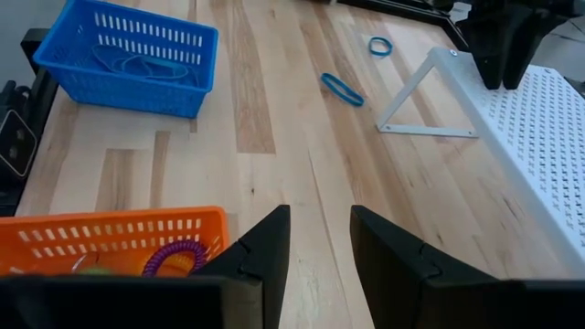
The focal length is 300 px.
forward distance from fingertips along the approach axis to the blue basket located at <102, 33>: 11.1 inches
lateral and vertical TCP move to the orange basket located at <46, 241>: Left by 7.3 inches, down by 2.7 inches
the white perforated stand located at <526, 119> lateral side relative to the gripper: Right
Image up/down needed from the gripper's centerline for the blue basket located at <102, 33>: Up
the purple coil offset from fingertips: Left by 4.0 inches, down by 3.6 inches, forward by 4.3 inches
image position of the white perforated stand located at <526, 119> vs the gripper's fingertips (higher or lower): Higher
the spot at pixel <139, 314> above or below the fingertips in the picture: Below
